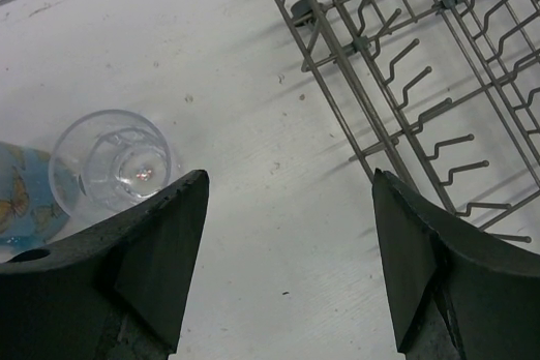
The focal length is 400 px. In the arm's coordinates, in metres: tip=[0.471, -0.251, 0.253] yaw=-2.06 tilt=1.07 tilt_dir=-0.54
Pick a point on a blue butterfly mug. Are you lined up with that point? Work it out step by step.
Blue butterfly mug: at (17, 213)
Going straight down, the gripper lands at: (273, 213)
Error right in the picture ≈ -0.175 m
Error up in the picture ≈ -0.004 m
Picture right, in the arm's axes = (cos(yaw), sin(yaw)) = (cos(-2.06), sin(-2.06)) = (-0.470, -0.883)
Picture up, in the arm's axes = (-sin(yaw), cos(yaw)) = (0.883, -0.470)
Move = error right · picture right + error up · picture up = -0.175 · (-0.470, -0.883) + (-0.004) · (0.883, -0.470) = (0.079, 0.156) m
New position = tip + move = (0.471, -0.251) + (0.079, 0.156) = (0.550, -0.095) m
Distance to move = √(0.079² + 0.156²) = 0.175 m
Lined up (within 0.02 m)? 0.175 ≥ 0.02, so no
